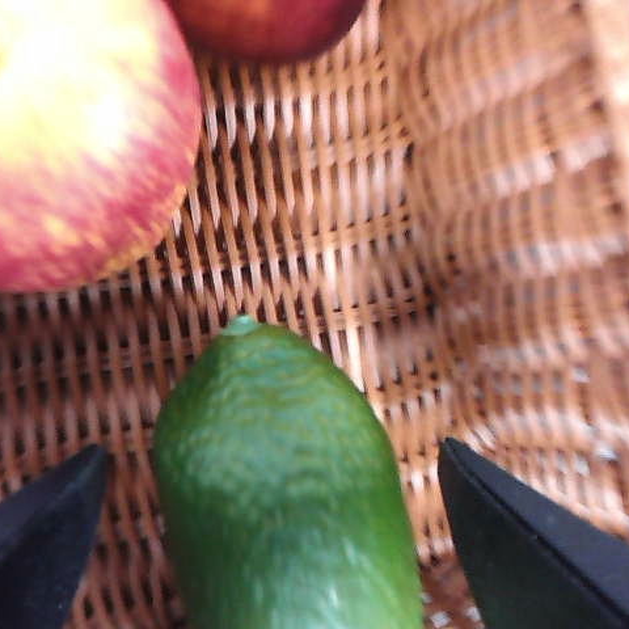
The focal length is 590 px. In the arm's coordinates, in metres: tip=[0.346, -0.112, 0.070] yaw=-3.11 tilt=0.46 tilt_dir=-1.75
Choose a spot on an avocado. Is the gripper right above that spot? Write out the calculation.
Avocado: pixel (283, 505)
Spot straight below the gripper: (279, 458)
Error right in the image ≈ -0.001 m
Error up in the image ≈ -0.006 m
Image right, in the arm's axes = (cos(yaw), sin(yaw)) = (cos(-3.11), sin(-3.11)) = (-1.000, -0.032)
Image up, in the arm's axes = (-sin(yaw), cos(yaw)) = (0.032, -1.000)
Move = error right × image right + error up × image up = -0.001 × (-1.000, -0.032) + (-0.006) × (0.032, -1.000) = (0.001, 0.006) m
New position = tip + move = (0.346, -0.112) + (0.001, 0.006) = (0.347, -0.106) m
Length of the move = √(0.001² + 0.006²) = 0.006 m
Lined up (within 0.02 m)? 0.006 < 0.02, so yes
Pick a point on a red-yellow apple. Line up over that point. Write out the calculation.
Red-yellow apple: pixel (3, 131)
Spot straight below the gripper: (279, 458)
Error right in the image ≈ -0.046 m
Error up in the image ≈ 0.056 m
Image right, in the arm's axes = (cos(yaw), sin(yaw)) = (cos(-3.11), sin(-3.11)) = (-1.000, -0.032)
Image up, in the arm's axes = (-sin(yaw), cos(yaw)) = (0.032, -1.000)
Move = error right × image right + error up × image up = -0.046 × (-1.000, -0.032) + 0.056 × (0.032, -1.000) = (0.048, -0.055) m
New position = tip + move = (0.346, -0.112) + (0.048, -0.055) = (0.394, -0.167) m
Length of the move = √(0.048² + (-0.055)²) = 0.073 m
Already lined up (within 0.02 m)? 0.073 ≥ 0.02, so no
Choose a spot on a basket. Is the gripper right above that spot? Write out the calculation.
Basket: pixel (501, 262)
Spot straight below the gripper: (279, 458)
Error right in the image ≈ 0.057 m
Error up in the image ≈ 0.045 m
Image right, in the arm's axes = (cos(yaw), sin(yaw)) = (cos(-3.11), sin(-3.11)) = (-1.000, -0.032)
Image up, in the arm's axes = (-sin(yaw), cos(yaw)) = (0.032, -1.000)
Move = error right × image right + error up × image up = 0.057 × (-1.000, -0.032) + 0.045 × (0.032, -1.000) = (-0.056, -0.047) m
New position = tip + move = (0.346, -0.112) + (-0.056, -0.047) = (0.290, -0.159) m
Length of the move = √((-0.056)² + (-0.047)²) = 0.073 m
Lined up (within 0.02 m)? 0.073 ≥ 0.02, so no
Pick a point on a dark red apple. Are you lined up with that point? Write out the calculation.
Dark red apple: pixel (265, 20)
Spot straight below the gripper: (279, 458)
Error right in the image ≈ -0.003 m
Error up in the image ≈ 0.090 m
Image right, in the arm's axes = (cos(yaw), sin(yaw)) = (cos(-3.11), sin(-3.11)) = (-1.000, -0.032)
Image up, in the arm's axes = (-sin(yaw), cos(yaw)) = (0.032, -1.000)
Move = error right × image right + error up × image up = -0.003 × (-1.000, -0.032) + 0.090 × (0.032, -1.000) = (0.006, -0.090) m
New position = tip + move = (0.346, -0.112) + (0.006, -0.090) = (0.352, -0.202) m
Length of the move = √(0.006² + (-0.090)²) = 0.090 m
Lined up (within 0.02 m)? 0.090 ≥ 0.02, so no
